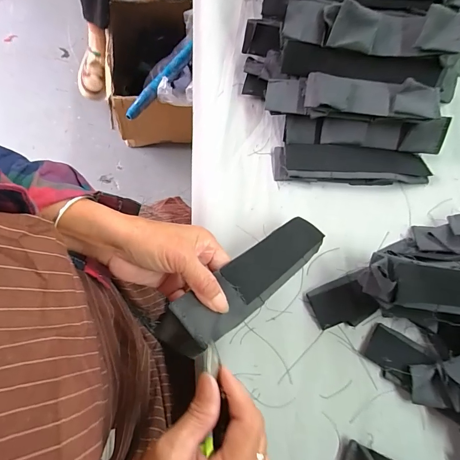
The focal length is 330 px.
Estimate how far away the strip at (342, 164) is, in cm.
42.9
